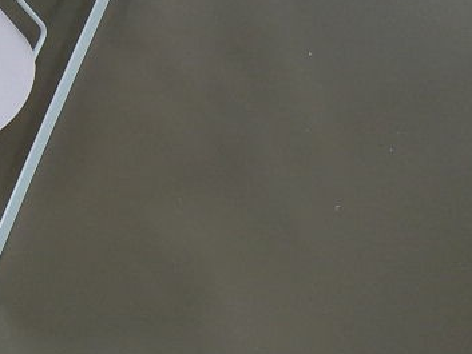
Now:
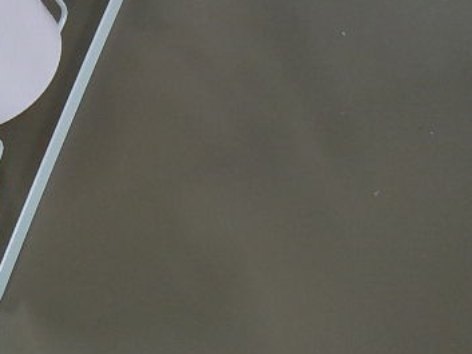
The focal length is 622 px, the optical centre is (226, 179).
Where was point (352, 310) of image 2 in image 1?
[312, 318]
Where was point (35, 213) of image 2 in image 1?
[14, 223]
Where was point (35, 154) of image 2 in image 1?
[15, 167]
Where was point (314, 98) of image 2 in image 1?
[281, 115]
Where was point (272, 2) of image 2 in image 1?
[242, 22]
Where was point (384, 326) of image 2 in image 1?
[342, 334]
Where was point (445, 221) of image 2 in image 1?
[402, 234]
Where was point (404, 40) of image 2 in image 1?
[367, 61]
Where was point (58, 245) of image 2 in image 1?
[35, 254]
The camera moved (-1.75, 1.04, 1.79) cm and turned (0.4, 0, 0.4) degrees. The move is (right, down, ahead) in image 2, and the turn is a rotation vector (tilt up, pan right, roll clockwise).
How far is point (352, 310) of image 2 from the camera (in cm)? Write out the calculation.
Same point in image 1: (312, 318)
Lens distortion: small
Without the rotation = (312, 318) rotated by (-0.4, 0, -0.4) degrees = (313, 322)
Shift in x = 313 − 352 = -39 px
Pixels from centre = 313 − 226 = 87 px
Depth = (focal length × move right − pixels from centre × move ahead) ÷ shift = (622 × (-1.75) − 87 × 1.79) ÷ (-39) = (-1088.5 − 155.73) ÷ (-39) = -1244.23 ÷ (-39) = 31.9 cm
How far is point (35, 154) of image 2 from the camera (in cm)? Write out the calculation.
Same point in image 1: (15, 167)
Lens distortion: small
Without the rotation = (15, 167) rotated by (-0.4, 0, -0.4) degrees = (15, 173)
Shift in x = 15 − 35 = -20 px
Pixels from centre = 15 − 226 = -211 px
Depth = (focal length × move right − pixels from centre × move ahead) ÷ shift = (622 × (-1.75) − (-211) × 1.79) ÷ (-20) = (-1088.5 − (-377.69)) ÷ (-20) = -710.81 ÷ (-20) = 35.5 cm
